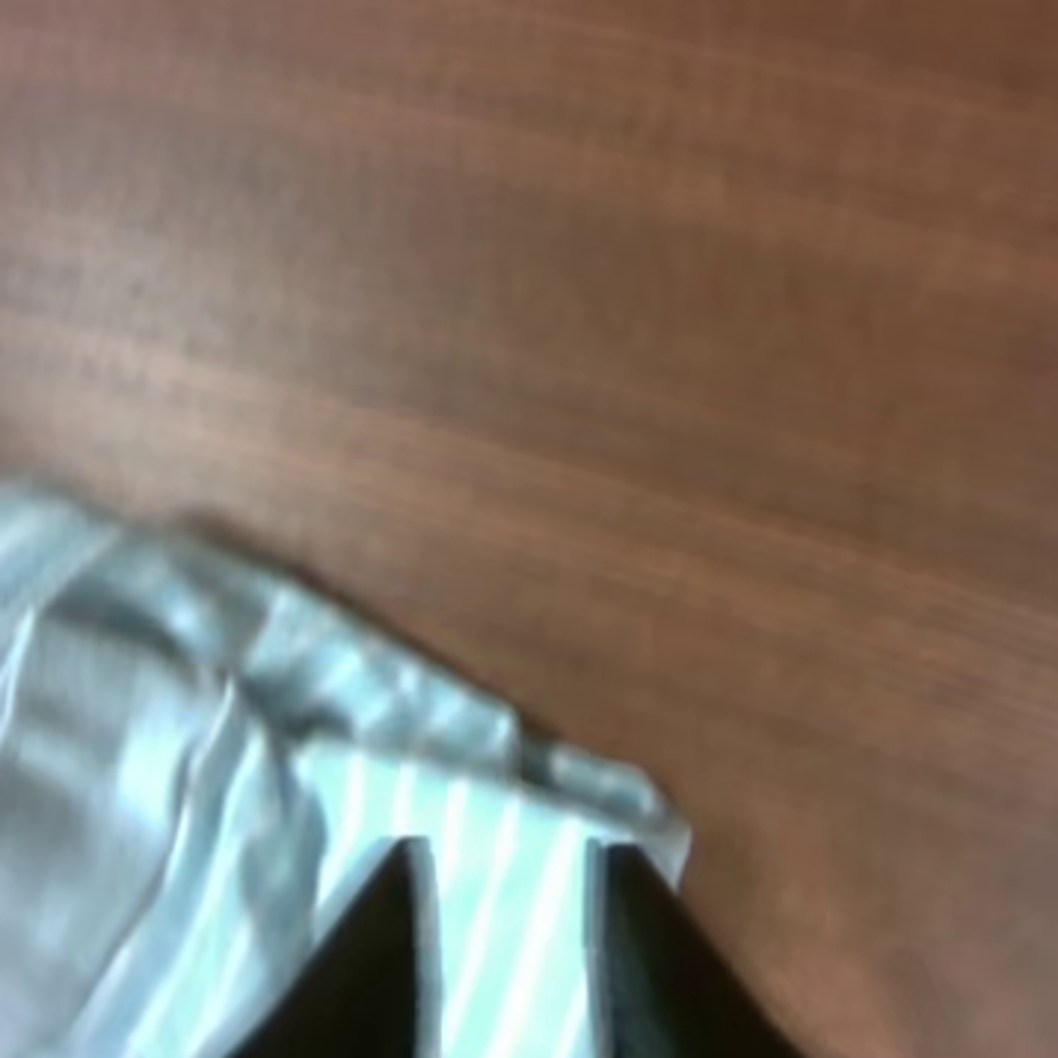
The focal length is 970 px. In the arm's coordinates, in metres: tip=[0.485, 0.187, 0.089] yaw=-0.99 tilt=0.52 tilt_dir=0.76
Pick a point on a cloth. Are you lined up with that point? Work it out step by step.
Cloth: pixel (78, 902)
Spot straight below the gripper: (585, 745)
Offset right in the image ~ -0.078 m
Offset up in the image ~ -0.020 m
Image right, in the arm's axes = (cos(yaw), sin(yaw)) = (cos(-0.99), sin(-0.99)) = (0.549, -0.836)
Image up, in the arm's axes = (-sin(yaw), cos(yaw)) = (0.836, 0.549)
Move = offset right * image right + offset up * image up = -0.078 * (0.549, -0.836) + (-0.020) * (0.836, 0.549) = (-0.060, 0.054) m
New position = tip + move = (0.485, 0.187) + (-0.060, 0.054) = (0.425, 0.241) m
Length of the move = sqrt((-0.060)**2 + 0.054**2) = 0.081 m
Lined up (within 0.02 m)? 0.081 >= 0.02, so no
